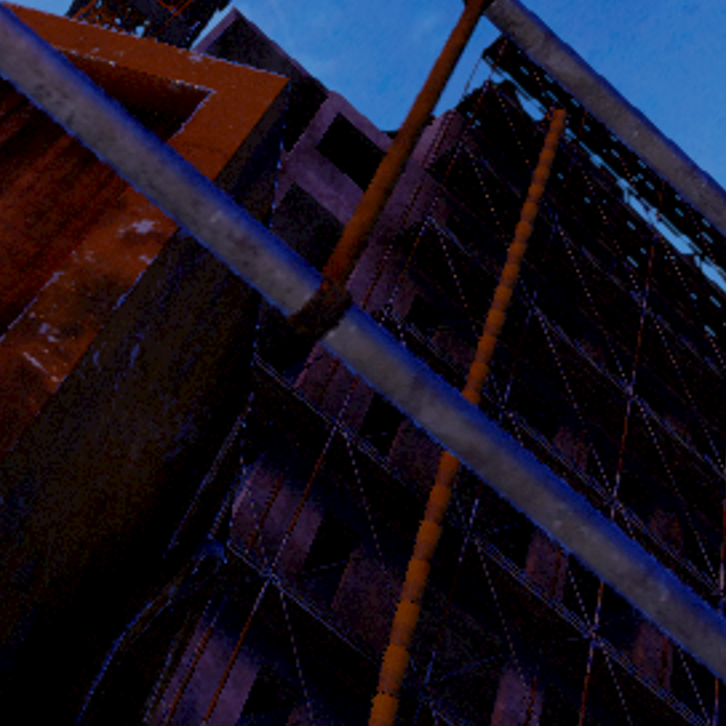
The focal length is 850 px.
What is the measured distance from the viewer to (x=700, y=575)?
2578 cm

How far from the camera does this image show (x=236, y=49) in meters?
27.1

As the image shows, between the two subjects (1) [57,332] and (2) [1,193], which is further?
(2) [1,193]

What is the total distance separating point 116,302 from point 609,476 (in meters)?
30.3

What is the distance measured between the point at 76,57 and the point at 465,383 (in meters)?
22.1

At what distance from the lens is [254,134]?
1.40 m

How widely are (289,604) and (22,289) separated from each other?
17.2 metres

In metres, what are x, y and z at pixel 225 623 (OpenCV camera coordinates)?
(-2.94, 5.33, 17.79)

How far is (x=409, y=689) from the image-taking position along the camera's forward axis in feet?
59.0

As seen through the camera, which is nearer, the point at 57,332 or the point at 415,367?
the point at 415,367

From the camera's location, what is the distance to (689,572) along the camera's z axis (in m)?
25.9

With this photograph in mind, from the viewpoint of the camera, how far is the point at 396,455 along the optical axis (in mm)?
22828

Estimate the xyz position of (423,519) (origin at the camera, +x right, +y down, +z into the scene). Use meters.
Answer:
(1.18, 3.60, 21.17)

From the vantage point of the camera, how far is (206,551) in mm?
1810

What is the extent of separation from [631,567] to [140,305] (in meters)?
0.73

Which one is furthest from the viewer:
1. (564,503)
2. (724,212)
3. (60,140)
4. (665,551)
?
(665,551)

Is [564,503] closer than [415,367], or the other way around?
[415,367]

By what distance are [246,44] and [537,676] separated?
1981 centimetres

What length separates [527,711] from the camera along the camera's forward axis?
72.1 feet

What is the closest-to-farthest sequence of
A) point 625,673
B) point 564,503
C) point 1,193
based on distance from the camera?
point 564,503, point 1,193, point 625,673

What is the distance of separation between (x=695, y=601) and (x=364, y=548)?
20.7 meters

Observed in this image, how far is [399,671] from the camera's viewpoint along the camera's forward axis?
1678cm

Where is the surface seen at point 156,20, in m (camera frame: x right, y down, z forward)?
(-9.92, -16.53, 38.97)
